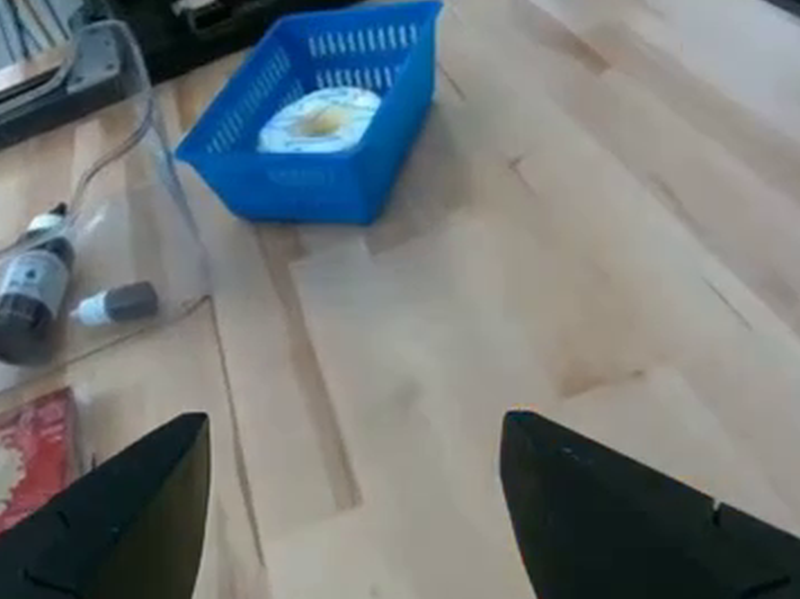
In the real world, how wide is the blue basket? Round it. about 12 centimeters
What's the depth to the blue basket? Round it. about 46 centimeters
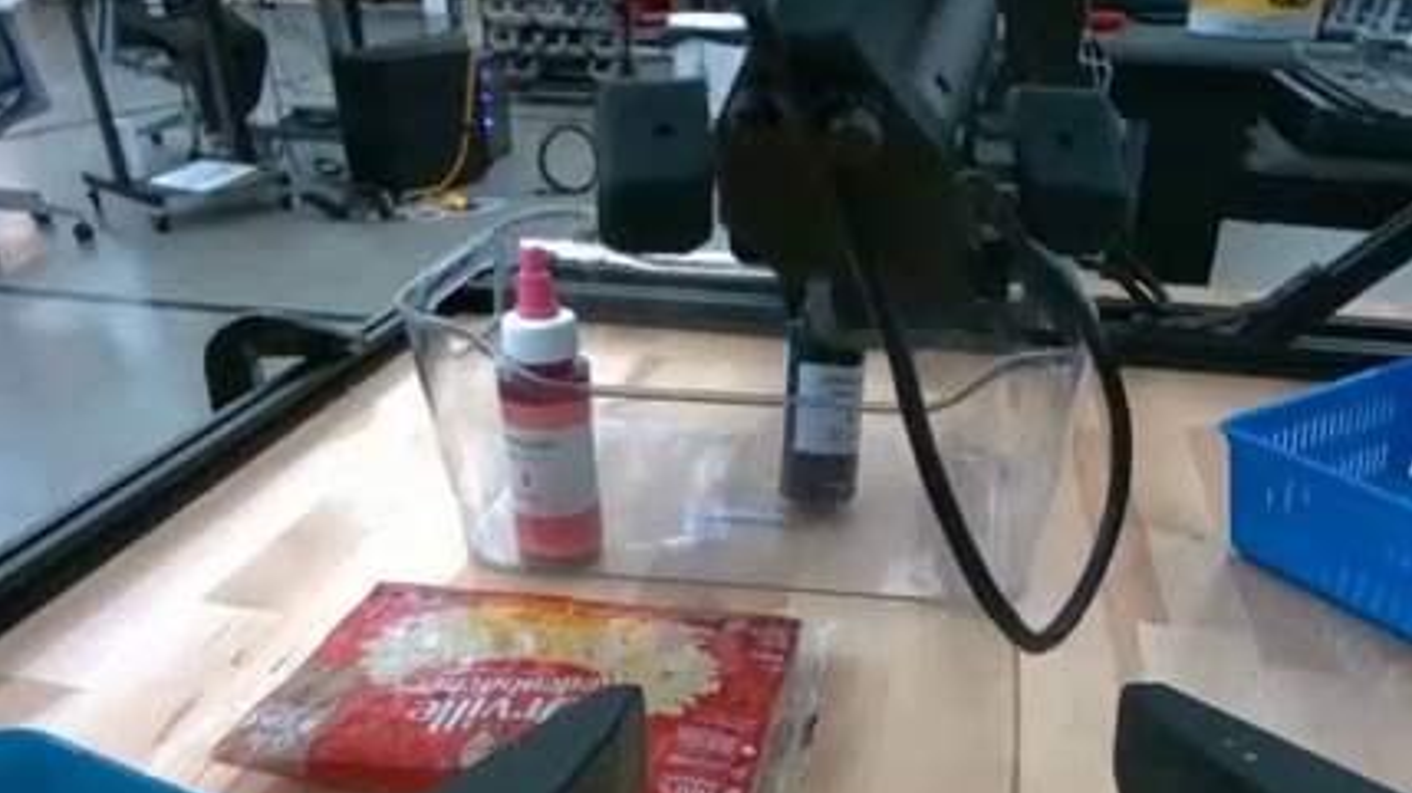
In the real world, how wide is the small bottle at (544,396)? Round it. about 3 centimeters
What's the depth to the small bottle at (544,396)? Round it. about 38 centimeters
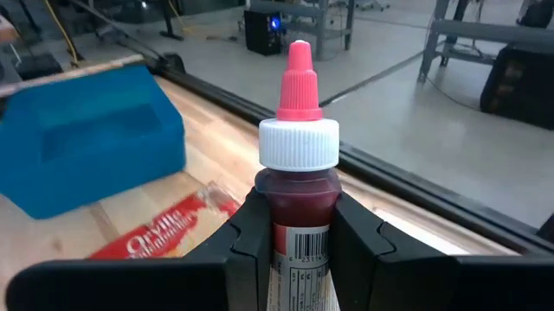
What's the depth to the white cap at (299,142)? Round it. about 8 centimeters
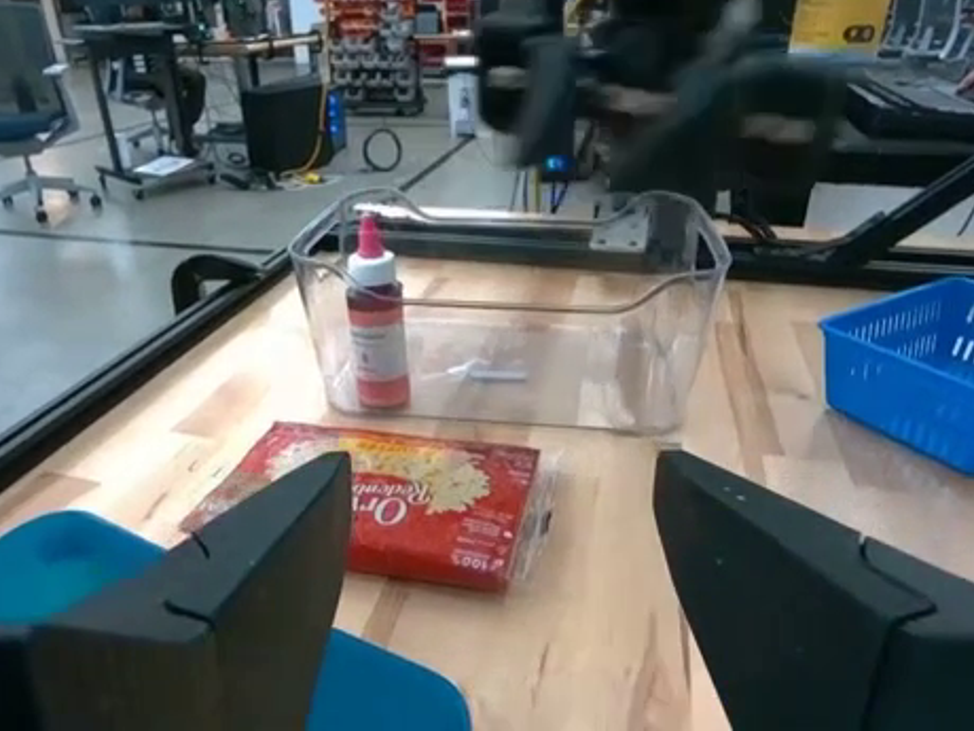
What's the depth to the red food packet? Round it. about 33 centimeters
